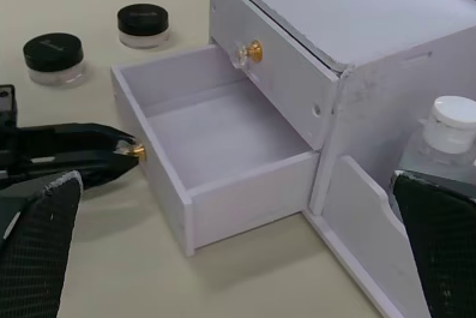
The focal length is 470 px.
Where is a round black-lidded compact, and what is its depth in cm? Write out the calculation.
Location: (54, 55)
Opposite edges: (27, 62), (83, 55)
Size in the image = sqrt((83 - 27)^2 + (62 - 55)^2) = 56 px
Real size: about 4.8 cm
Depth = focal length * real size / size in the image = 470 * 4.8 / 56 = 40.3 cm
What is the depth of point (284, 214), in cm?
30.2
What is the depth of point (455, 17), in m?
0.266
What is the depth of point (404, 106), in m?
0.260
